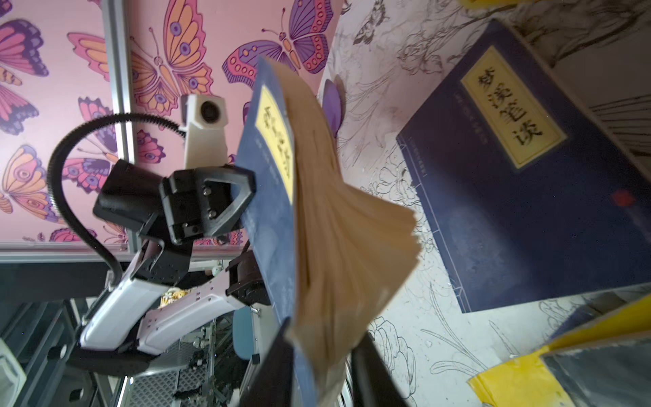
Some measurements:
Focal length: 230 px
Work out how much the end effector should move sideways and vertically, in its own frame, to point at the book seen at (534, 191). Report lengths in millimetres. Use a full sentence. The alignment correction needed for the book seen at (534, 191) in the gripper's frame is 144mm to the right and 23mm up.
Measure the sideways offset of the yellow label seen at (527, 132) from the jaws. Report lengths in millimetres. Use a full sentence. To be in line with the yellow label seen at (527, 132), the fingertips should slide 145mm to the right.
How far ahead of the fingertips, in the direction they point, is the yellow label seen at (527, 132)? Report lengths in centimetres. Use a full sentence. Looking down the gripper's axis, the fingertips are behind the yellow label seen at (527, 132) by 9.6cm.
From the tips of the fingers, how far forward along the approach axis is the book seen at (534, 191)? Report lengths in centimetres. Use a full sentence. In the pointing direction, the distance still to close between the jaws and the book seen at (534, 191) is 7.4cm.
